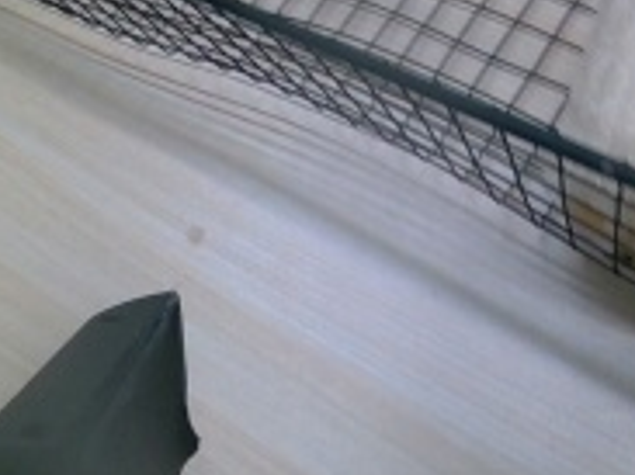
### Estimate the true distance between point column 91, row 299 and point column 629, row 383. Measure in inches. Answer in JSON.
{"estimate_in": 6.6}

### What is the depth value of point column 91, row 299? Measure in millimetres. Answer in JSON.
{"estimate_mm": 251}

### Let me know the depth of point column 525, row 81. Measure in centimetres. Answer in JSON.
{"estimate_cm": 22.3}

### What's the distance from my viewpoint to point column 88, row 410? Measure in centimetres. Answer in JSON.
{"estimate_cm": 7.3}

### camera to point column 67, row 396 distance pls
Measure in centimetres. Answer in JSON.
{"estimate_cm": 7.5}

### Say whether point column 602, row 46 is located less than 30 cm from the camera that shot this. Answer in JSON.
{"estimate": true}

